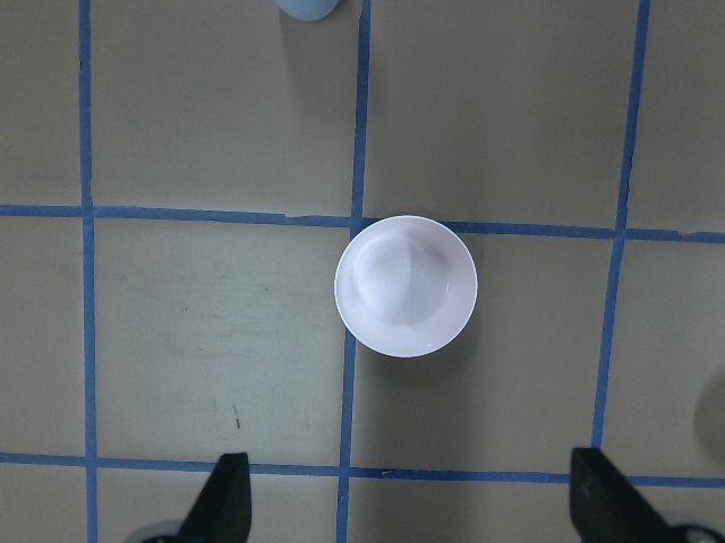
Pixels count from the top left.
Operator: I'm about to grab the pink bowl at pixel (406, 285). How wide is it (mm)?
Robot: 120 millimetres.
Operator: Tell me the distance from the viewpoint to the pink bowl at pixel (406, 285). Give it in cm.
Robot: 47.9 centimetres.
